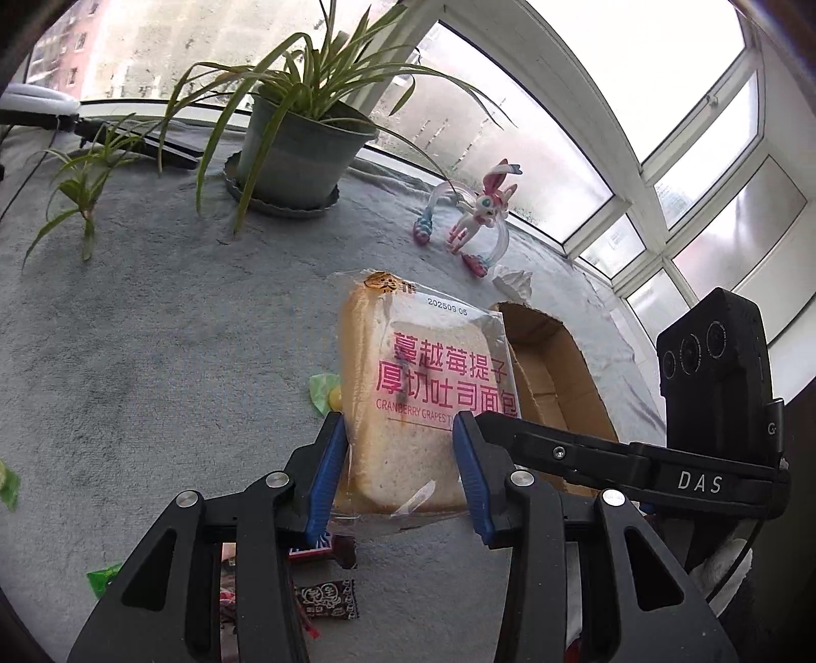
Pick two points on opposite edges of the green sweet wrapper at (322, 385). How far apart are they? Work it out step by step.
True span ≈ 2.6 cm
Edges: (314, 406), (327, 373)
Span in the image = √((327 - 314)² + (406 - 373)²) = 35 px
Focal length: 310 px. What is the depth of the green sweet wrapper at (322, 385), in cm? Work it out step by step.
Distance from the camera = focal length · true span / span in the image = 310 · 2.6 / 35 = 23.0 cm
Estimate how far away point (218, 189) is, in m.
0.277
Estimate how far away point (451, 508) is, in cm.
10.9
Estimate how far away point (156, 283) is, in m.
0.187
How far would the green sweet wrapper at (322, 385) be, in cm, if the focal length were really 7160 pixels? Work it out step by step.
Distance from the camera = focal length · true span / span in the image = 7160 · 2.6 / 35 = 531.9 cm
